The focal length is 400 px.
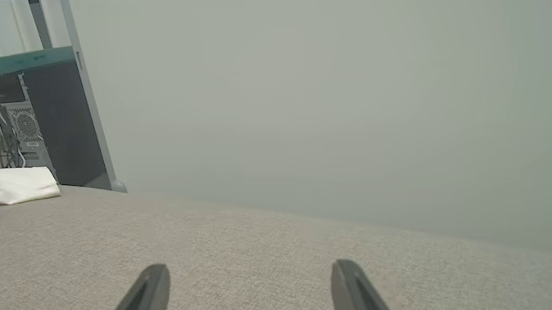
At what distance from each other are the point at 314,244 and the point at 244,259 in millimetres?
52

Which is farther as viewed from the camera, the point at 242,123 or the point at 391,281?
the point at 242,123

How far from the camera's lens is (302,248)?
281 mm

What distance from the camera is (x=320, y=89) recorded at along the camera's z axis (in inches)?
23.13

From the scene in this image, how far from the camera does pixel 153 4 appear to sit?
2.187 feet

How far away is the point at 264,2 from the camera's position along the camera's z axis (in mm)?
588

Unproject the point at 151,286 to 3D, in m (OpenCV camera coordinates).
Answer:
(-0.029, 0.030, 0.088)

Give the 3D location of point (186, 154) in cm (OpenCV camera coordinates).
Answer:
(-16.1, -0.1, 73.0)

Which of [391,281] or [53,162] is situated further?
[53,162]

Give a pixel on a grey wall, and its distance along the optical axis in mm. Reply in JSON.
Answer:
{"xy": [375, 75], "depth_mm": 552}

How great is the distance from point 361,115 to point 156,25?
352 mm

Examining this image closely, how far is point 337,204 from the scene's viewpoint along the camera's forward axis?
62.3 centimetres

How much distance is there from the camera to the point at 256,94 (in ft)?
2.075

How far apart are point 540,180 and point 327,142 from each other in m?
0.264

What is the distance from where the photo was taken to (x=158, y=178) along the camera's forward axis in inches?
30.79

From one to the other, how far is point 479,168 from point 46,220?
49.5cm

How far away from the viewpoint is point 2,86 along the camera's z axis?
1286 mm

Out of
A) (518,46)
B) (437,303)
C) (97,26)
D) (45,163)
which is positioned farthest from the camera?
(45,163)
